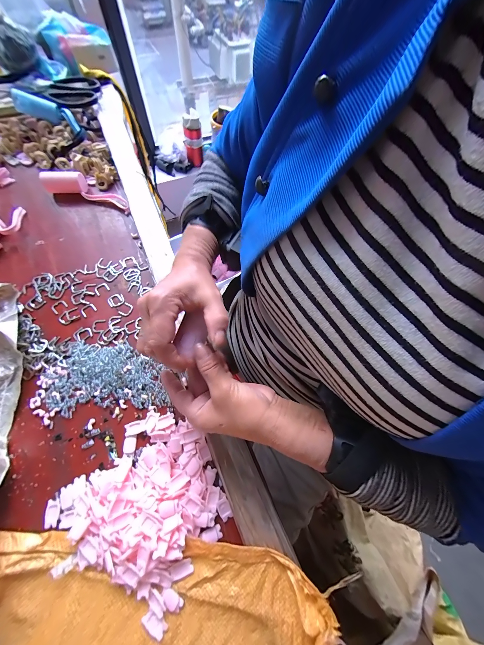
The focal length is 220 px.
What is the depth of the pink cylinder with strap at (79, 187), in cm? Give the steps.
Opposite edges: (39, 178), (127, 202)
Real size: about 16.3 cm
Apparent size = sqrt((127 - 39)^2 + (202 - 178)^2) = 91 px
Distance = focal length * real size / apparent size = 220 * 16.3 / 91 = 39.4 cm
